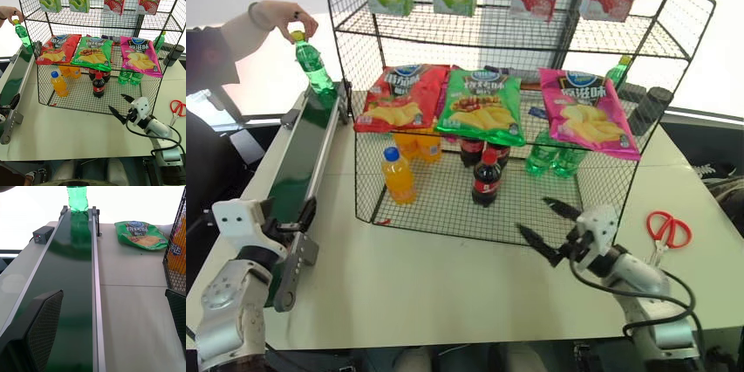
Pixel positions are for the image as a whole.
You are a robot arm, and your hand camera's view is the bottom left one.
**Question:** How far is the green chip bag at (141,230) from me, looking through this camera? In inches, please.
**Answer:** 19.4 inches.

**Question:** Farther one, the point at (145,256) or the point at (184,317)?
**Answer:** The point at (145,256).

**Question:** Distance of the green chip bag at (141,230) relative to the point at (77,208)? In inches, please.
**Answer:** 8.8 inches.

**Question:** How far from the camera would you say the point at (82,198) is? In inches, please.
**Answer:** 19.3 inches.

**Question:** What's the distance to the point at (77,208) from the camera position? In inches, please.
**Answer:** 19.9 inches.

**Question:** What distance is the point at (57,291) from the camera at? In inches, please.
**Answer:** 3.8 inches.

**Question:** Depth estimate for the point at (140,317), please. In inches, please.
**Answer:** 9.3 inches.

